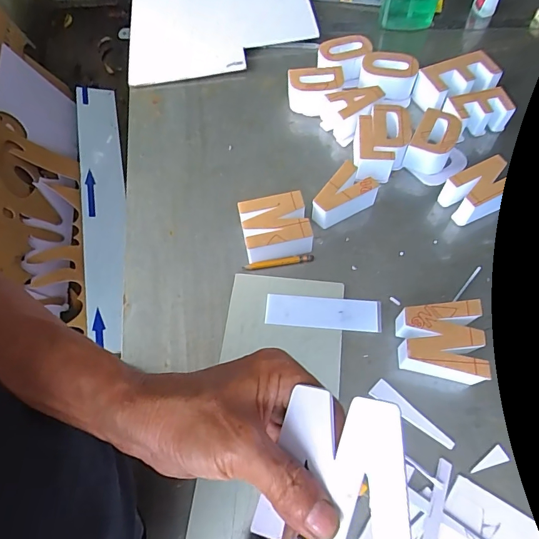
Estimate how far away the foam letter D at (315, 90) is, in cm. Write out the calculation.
Endpoints: (287, 86), (343, 86)
True size ≈ 8.8 cm
Size in pixels = 343 - 287 = 56 px
Focal length ≈ 410 px
Distance = focal length × true size / size in pixels = 410 × 8.8 / 56 = 64.4 cm
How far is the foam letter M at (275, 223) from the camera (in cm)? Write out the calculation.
Endpoints: (243, 237), (310, 223)
True size ≈ 8.9 cm
Size in pixels = √((310 - 243)² + (237 - 223)²) = 68 px
Distance = focal length × true size / size in pixels = 410 × 8.9 / 68 = 53.7 cm
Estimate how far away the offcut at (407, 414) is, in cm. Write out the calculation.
Endpoints: (372, 386), (454, 443)
True size ≈ 10.6 cm
Size in pixels = √((454 - 372)² + (443 - 386)²) = 100 px
Distance = focal length × true size / size in pixels = 410 × 10.6 / 100 = 43.5 cm
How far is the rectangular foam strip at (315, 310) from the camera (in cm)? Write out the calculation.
Endpoints: (265, 309), (380, 317)
True size ≈ 13.8 cm
Size in pixels = √((380 - 265)² + (317 - 309)²) = 115 px
Distance = focal length × true size / size in pixels = 410 × 13.8 / 115 = 49.2 cm
